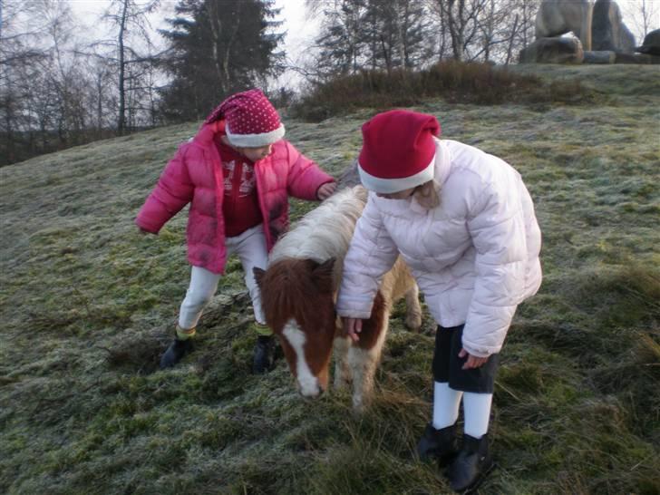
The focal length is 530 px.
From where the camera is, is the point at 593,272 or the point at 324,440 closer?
the point at 324,440

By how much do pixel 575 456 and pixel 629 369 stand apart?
753 mm

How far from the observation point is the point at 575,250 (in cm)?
449

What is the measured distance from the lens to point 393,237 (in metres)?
2.32

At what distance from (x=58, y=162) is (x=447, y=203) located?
15218mm

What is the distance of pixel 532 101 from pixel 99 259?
9.28 metres

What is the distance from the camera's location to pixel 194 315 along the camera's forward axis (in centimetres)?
379

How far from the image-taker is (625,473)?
2094 mm

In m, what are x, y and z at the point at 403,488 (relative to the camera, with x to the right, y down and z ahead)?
(0.32, 1.04, 2.28)

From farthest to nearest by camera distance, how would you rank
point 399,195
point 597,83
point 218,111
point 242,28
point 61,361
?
point 242,28 → point 597,83 → point 61,361 → point 218,111 → point 399,195

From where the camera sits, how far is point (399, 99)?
12312 mm

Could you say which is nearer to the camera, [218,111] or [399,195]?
[399,195]

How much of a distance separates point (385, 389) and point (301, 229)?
3.38 ft

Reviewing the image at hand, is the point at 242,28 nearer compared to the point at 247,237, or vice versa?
the point at 247,237

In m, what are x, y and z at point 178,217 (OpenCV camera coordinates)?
(-2.16, -0.43, 7.49)

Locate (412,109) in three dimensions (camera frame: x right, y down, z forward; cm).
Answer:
(179, -302, 1149)

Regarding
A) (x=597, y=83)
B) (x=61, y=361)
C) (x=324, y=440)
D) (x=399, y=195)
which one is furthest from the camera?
(x=597, y=83)

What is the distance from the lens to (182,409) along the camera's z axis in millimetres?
3385

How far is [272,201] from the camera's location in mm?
3555

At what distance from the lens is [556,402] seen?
8.95ft

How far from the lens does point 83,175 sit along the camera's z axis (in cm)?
1198

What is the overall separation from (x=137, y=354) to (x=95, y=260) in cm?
280

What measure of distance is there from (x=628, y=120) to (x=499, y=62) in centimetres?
2620
